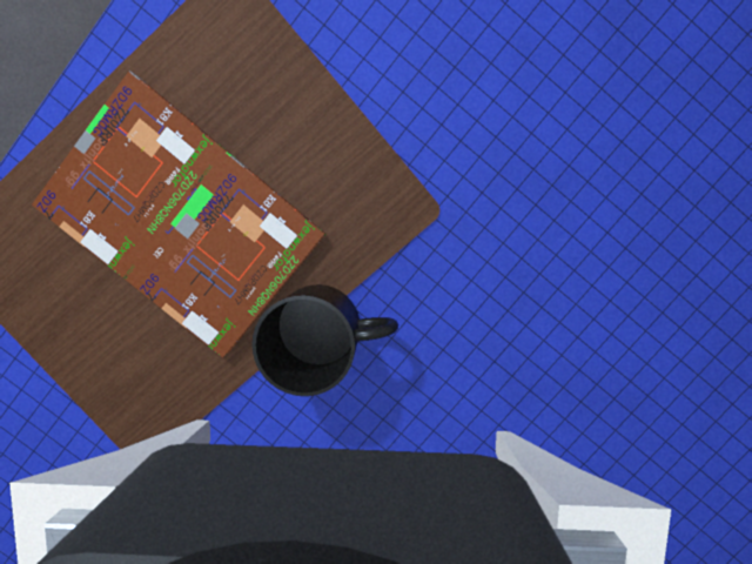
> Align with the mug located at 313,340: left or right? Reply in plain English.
To reach the mug located at 313,340, the hand has to go left.
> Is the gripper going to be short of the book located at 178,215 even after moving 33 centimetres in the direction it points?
No.
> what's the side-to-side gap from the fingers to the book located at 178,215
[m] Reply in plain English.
Centering the tool tip on the book located at 178,215 calls for a sideways translation of 0.182 metres to the left.
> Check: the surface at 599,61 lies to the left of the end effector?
No.
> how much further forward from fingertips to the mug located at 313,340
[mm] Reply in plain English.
Projected onto the approach axis, the distance from the fingertips to the mug located at 313,340 comes to 247 millimetres.
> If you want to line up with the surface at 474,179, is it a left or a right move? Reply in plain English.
Relative to the gripper, the surface at 474,179 is on the right.
